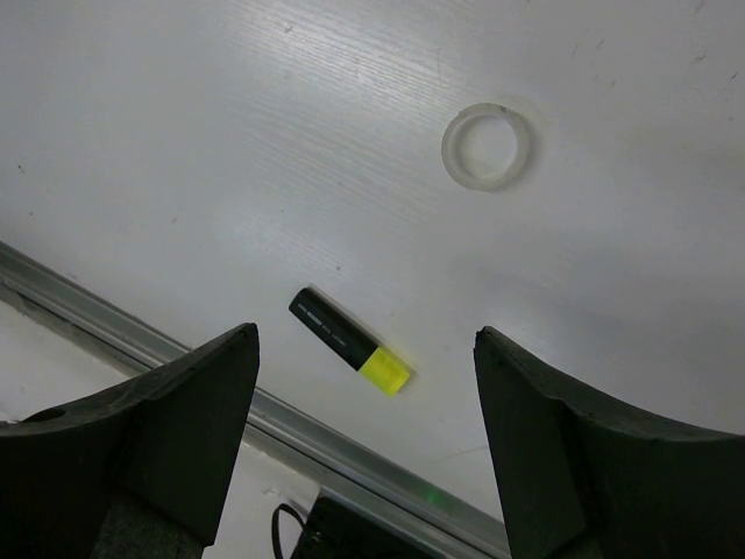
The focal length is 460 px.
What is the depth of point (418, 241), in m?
0.319
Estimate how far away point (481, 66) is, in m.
0.276
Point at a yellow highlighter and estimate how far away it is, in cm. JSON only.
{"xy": [353, 344], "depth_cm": 34.2}
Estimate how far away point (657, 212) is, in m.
0.271
